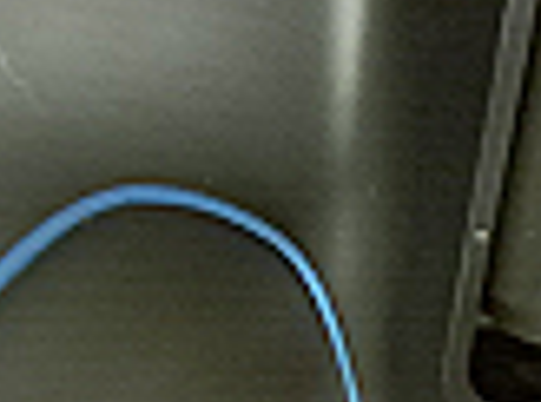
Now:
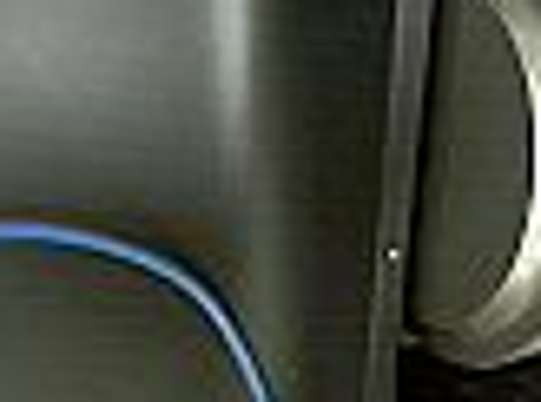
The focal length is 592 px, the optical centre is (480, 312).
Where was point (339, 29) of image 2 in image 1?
[446, 22]
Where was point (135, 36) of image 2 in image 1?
[263, 21]
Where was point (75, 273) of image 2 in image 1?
[198, 238]
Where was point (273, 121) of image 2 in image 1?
[376, 106]
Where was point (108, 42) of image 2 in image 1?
[241, 27]
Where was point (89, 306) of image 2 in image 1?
[206, 269]
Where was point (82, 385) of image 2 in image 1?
[195, 342]
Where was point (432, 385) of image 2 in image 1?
[493, 364]
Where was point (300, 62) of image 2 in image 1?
[405, 51]
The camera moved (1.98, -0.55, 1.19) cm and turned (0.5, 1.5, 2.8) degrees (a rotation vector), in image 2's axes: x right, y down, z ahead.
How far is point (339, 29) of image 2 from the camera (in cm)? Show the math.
In image 1: (446, 22)
Lens distortion: small
Corrected for the turn = (446, 22) rotated by (-0.5, -1.5, -2.8) degrees = (417, 30)
Disparity in x = 417 − 339 = 78 px
Pixels from centre = 417 − 480 = -63 px
Depth = (focal length × move right − pixels from centre × move ahead) ÷ disparity = (592 × 1.98 − (-63) × 1.19) ÷ 78 = (1172.16 − (-74.97)) ÷ 78 = 1247.13 ÷ 78 = 16.0 cm
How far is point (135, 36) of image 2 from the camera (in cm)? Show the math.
In image 1: (263, 21)
Lens distortion: small
Corrected for the turn = (263, 21) rotated by (-0.5, -1.5, -2.8) degrees = (232, 36)
Disparity in x = 232 − 135 = 97 px
Pixels from centre = 232 − 480 = -248 px
Depth = (focal length × move right − pixels from centre × move ahead) ÷ disparity = (592 × 1.98 − (-248) × 1.19) ÷ 97 = (1172.16 − (-295.12)) ÷ 97 = 1467.28 ÷ 97 = 15.1 cm
